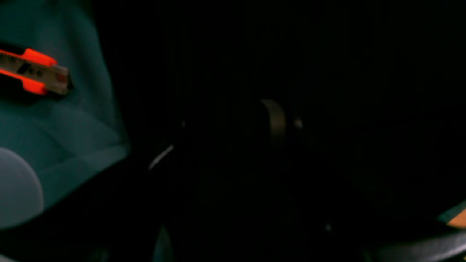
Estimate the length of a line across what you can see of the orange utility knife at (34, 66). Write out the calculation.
True size ≈ 3.1 cm
Edges: (30, 92), (37, 52)
Apparent size = √((37 - 30)² + (92 - 52)²) = 41 px
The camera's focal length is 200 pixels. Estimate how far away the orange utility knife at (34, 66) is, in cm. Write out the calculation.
Distance from the camera = focal length · true size / apparent size = 200 · 3.1 / 41 = 15.1 cm
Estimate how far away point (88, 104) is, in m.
0.158
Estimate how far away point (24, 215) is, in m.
0.151
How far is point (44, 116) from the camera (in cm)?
15.5
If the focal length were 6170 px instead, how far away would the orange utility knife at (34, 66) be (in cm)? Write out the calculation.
Distance from the camera = focal length · true size / apparent size = 6170 · 3.1 / 41 = 466.5 cm
